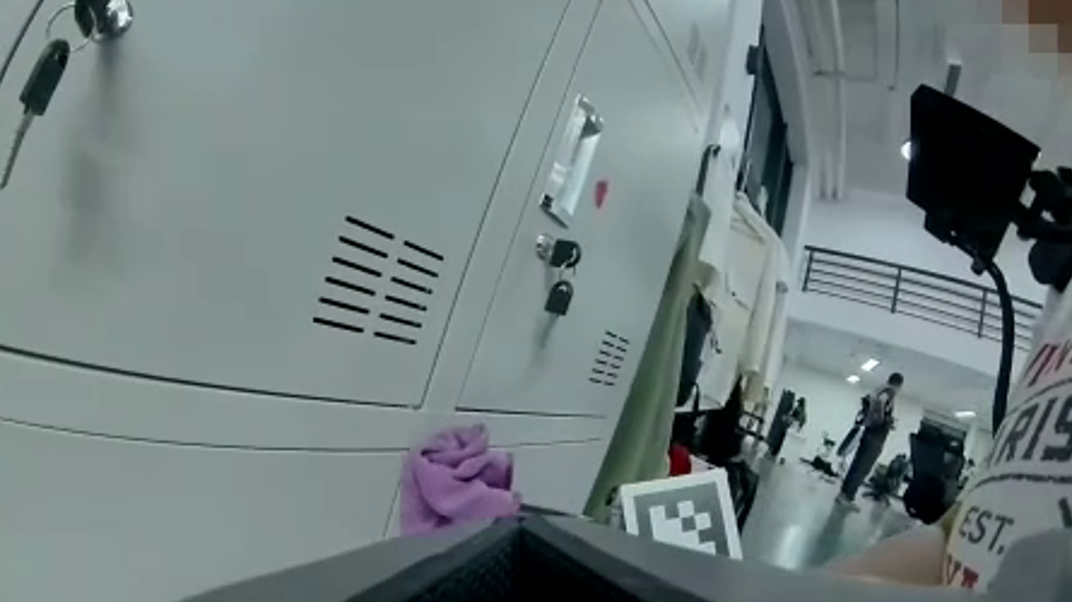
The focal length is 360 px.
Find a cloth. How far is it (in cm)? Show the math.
Position in the image: (461, 473)
Edges: (399, 488), (512, 464)
Size in pixels = √((512 - 399)² + (488 - 464)²) = 116 px
Physical size ≈ 8.2 cm
Distance from the camera = focal length × physical size / size in pixels = 360 × 8.2 / 116 = 25.4 cm
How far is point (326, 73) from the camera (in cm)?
14.4
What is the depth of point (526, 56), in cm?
22.2
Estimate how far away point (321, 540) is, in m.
0.208
